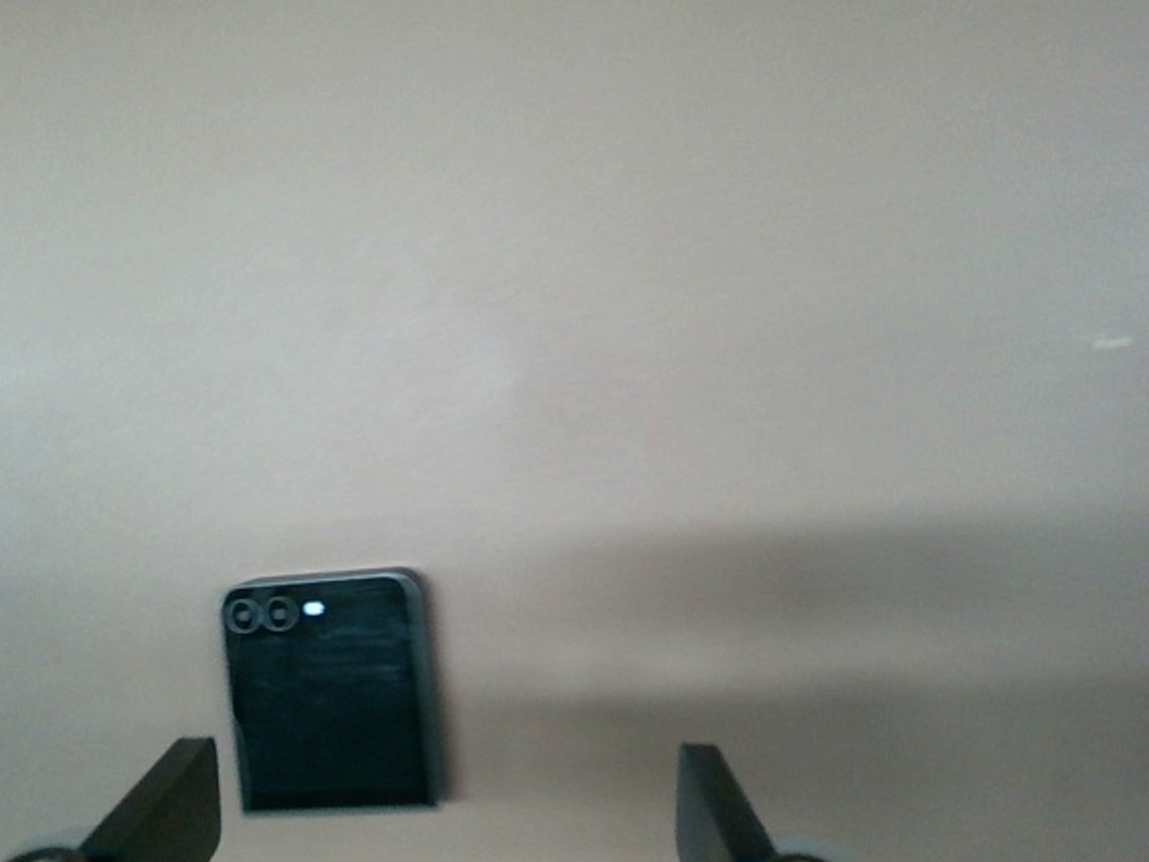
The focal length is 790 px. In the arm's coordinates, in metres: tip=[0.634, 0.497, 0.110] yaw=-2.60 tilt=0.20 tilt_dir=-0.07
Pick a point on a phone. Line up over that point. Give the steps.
Phone: at (328, 648)
Spot straight below the gripper: (525, 646)
Gap right in the picture ≈ -0.069 m
Gap up in the picture ≈ 0.000 m
Picture right, in the arm's axes = (cos(yaw), sin(yaw)) = (cos(-2.60), sin(-2.60)) = (-0.857, -0.516)
Picture up, in the arm's axes = (-sin(yaw), cos(yaw)) = (0.516, -0.857)
Move = gap right * picture right + gap up * picture up = -0.069 * (-0.857, -0.516) + 0.000 * (0.516, -0.857) = (0.059, 0.036) m
Goal = tip + move = (0.634, 0.497) + (0.059, 0.036) = (0.693, 0.533) m
Distance to move = sqrt(0.059^2 + 0.036^2) = 0.069 m
Lined up before moving (within 0.02 m)? 0.069 >= 0.02, so no
